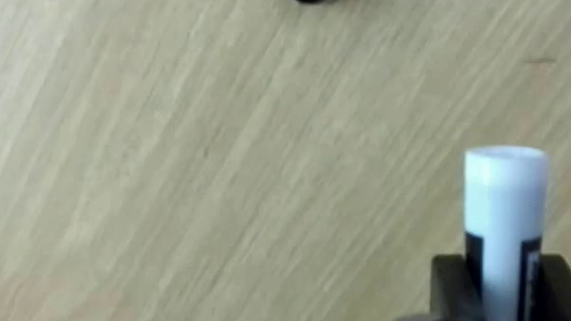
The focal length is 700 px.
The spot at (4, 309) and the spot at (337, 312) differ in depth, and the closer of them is the spot at (337, 312).
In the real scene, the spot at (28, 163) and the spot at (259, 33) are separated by 12.4 cm, point to point.
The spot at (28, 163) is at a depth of 33.0 cm.
